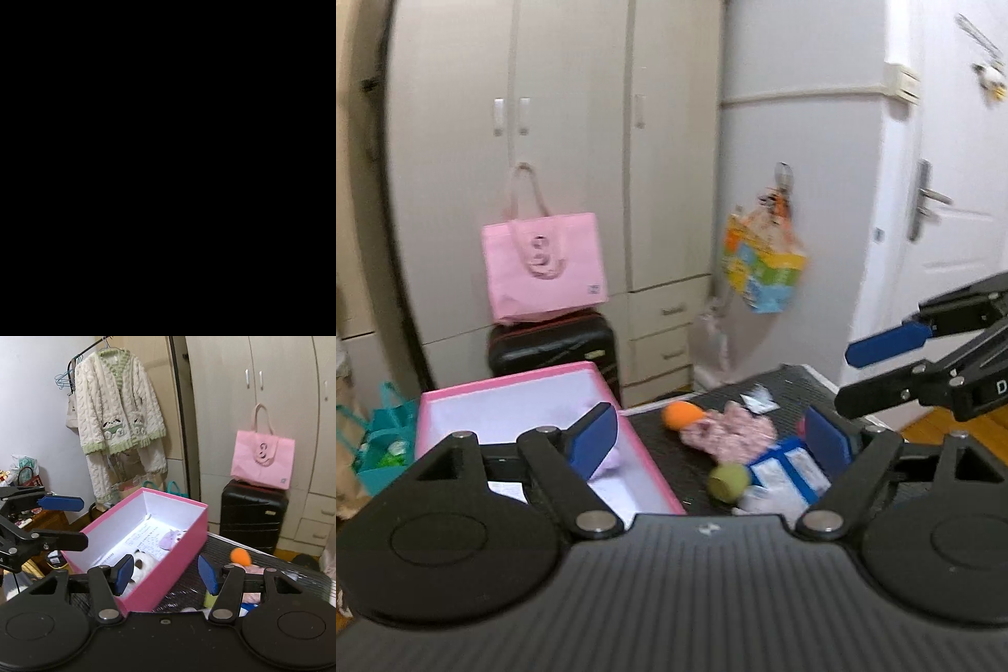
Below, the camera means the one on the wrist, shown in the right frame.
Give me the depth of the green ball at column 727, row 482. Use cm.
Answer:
38.0 centimeters
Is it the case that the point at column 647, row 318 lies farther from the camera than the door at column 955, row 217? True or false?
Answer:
true
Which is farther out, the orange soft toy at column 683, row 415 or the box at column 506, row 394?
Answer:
the orange soft toy
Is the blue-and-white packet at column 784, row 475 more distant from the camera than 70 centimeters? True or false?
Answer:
false
